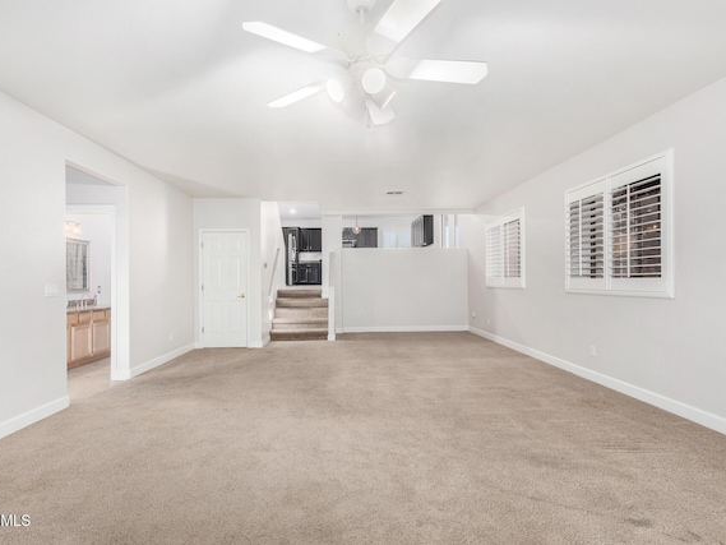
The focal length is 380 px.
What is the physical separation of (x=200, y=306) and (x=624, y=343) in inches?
232

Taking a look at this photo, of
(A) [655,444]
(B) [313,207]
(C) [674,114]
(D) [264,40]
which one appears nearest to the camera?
(D) [264,40]

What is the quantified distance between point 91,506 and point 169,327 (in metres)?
3.95

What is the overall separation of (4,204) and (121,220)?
1705 mm

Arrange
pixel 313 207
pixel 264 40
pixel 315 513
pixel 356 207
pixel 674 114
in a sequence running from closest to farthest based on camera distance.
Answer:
1. pixel 315 513
2. pixel 264 40
3. pixel 674 114
4. pixel 356 207
5. pixel 313 207

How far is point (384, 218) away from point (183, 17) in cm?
1099

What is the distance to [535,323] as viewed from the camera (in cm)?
558

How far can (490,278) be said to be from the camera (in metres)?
7.27

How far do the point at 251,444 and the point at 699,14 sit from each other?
146 inches

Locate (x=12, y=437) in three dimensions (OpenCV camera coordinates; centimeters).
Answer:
(-260, 122, 273)

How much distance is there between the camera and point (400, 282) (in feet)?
28.7

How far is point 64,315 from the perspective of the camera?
3393 mm

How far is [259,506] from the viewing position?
6.32 feet

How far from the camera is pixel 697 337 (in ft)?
10.2

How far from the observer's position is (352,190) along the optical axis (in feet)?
20.1

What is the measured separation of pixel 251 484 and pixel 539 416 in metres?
2.35

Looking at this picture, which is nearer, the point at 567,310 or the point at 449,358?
the point at 567,310

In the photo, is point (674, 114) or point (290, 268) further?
point (290, 268)

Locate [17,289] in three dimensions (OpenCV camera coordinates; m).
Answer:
(-2.71, 0.13, 2.90)

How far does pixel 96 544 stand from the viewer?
163 centimetres

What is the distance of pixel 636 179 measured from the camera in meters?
3.66

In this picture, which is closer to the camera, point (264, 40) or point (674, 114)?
point (264, 40)

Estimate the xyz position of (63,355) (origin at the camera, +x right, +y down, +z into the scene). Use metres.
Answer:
(-2.73, 0.75, 3.38)
